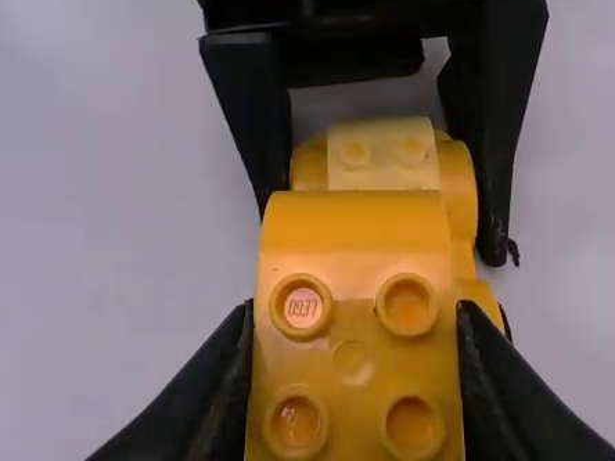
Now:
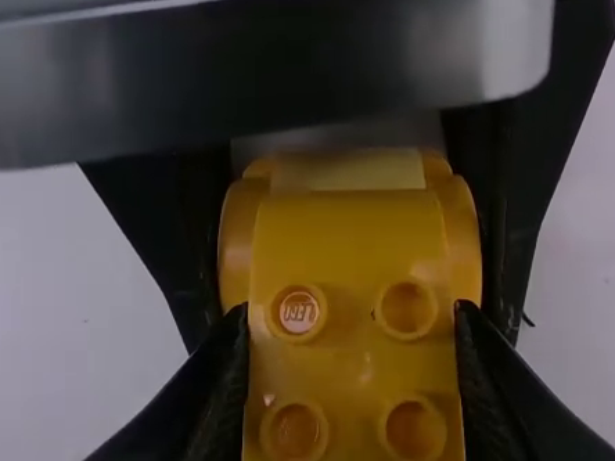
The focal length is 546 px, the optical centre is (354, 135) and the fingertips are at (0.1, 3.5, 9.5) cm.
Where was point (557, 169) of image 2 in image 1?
[522, 108]
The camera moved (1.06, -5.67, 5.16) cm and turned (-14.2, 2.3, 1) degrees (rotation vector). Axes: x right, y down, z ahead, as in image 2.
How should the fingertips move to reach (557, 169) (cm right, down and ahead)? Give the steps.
In image 1: (522, 108)
Lens distortion: small
With the camera's turn undone = (522, 108) rotated by (14.2, -2.3, -1) degrees = (503, -34)
Disparity in y = -34 - 169 = -203 px
Pixels from centre = -34 - 135 = -169 px
Depth = (focal length * move down - pixels from centre * move ahead) / disparity = (546 * (-5.67) - (-169) * 5.16) / (-203) = (-3095.82 - (-872.04)) / (-203) = -2223.78 / (-203) = 11.0 cm
Right of the camera = (x - centre x) * depth / focal length = (557 - 354) * 11.0 / 546 = 4.1 cm
Down from the camera = (y - centre y) * depth / focal length = (169 - 135) * 11.0 / 546 = 0.7 cm
From the fingertips = (right, down, depth) - fingertips = (4.1, 0.7, 11.0) - (0.1, 3.5, 9.5) = (4.0, -2.8, 1.5) cm
Between the fingers? no
